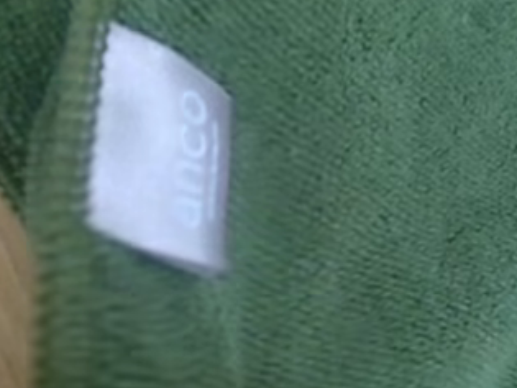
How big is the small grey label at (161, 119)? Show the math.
Physical span: about 3.3 cm
Endpoints: (156, 257), (164, 45)
Span in pixels = sqrt((164 - 156)^2 + (257 - 45)^2) = 212 px
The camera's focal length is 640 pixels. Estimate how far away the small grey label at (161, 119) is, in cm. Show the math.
Depth = focal length * physical span / span in pixels = 640 * 3.3 / 212 = 10.0 cm
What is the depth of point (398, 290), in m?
0.143
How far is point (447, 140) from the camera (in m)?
0.153
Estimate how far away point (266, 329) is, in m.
0.121
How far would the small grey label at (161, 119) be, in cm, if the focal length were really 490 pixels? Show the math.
Depth = focal length * physical span / span in pixels = 490 * 3.3 / 212 = 7.6 cm
